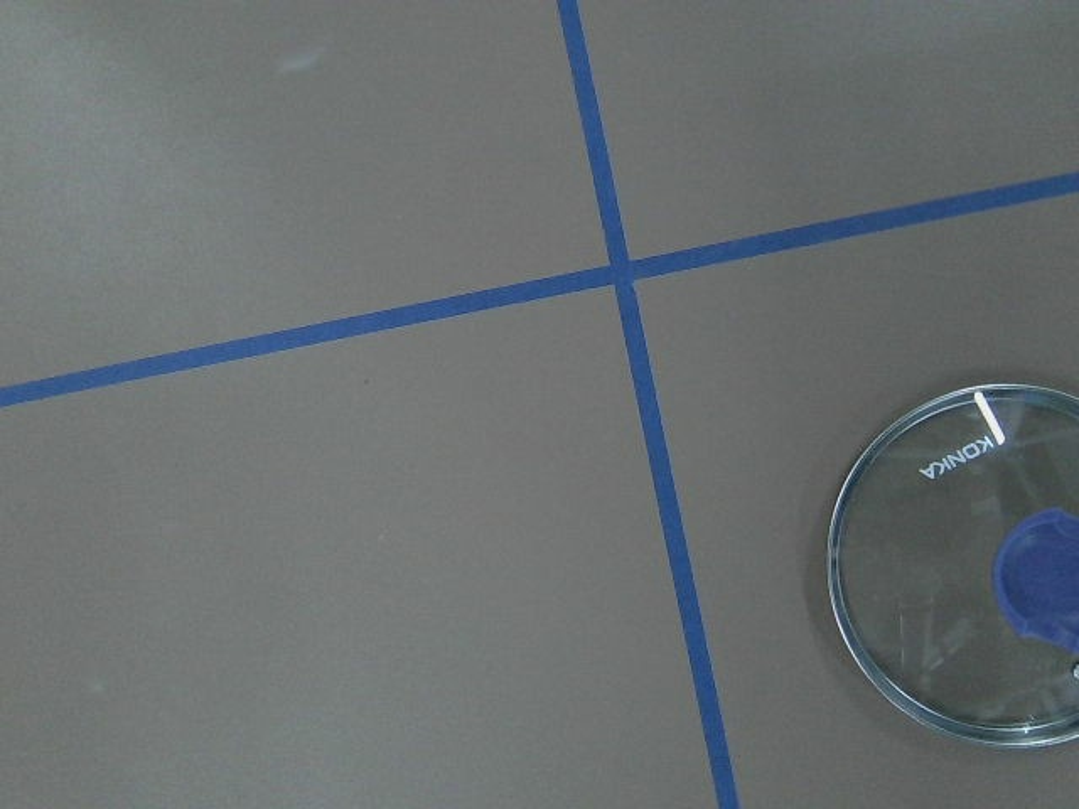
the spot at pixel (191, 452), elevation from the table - 0.0 cm.
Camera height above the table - 40.0 cm.
